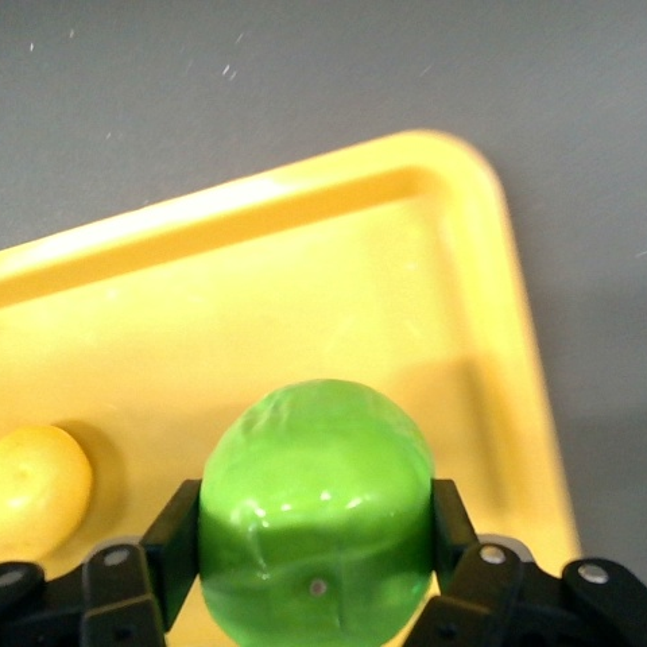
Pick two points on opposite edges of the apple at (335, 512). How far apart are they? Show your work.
True size ≈ 6.2 cm
Edge pixels: (200, 512), (432, 512)
Size in pixels = 432 − 200 = 232 px
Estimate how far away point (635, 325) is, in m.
0.240
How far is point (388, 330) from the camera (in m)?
0.249
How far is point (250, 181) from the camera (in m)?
0.229
